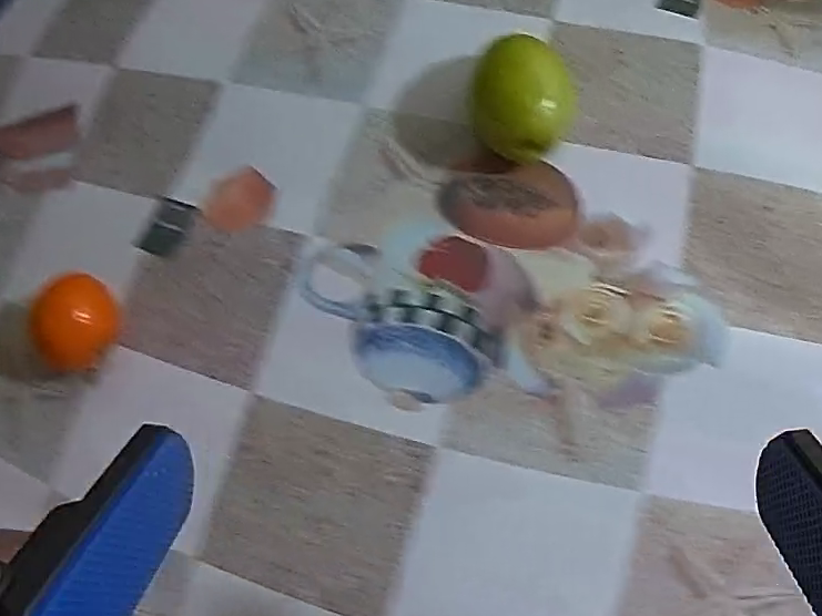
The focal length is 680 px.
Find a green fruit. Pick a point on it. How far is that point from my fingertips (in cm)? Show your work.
Where the fingertips would meet: pixel (467, 408), depth ~ 13.1 cm
Green fruit: pixel (521, 93), depth ~ 23.3 cm
Forward = object depth - fingertip depth = 23.3 - 13.1 = 10.2 cm
Right of the fingertips ~ 1.9 cm
Down from the fingertips ~ -8.3 cm
Distance = sqrt(forward**2 + right**2 + down**2) = sqrt(10.2**2 + 1.9**2 + (-8.3)**2) = 13.3 cm
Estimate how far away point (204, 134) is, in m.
0.275
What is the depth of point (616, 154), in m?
0.258
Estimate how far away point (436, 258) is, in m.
0.242
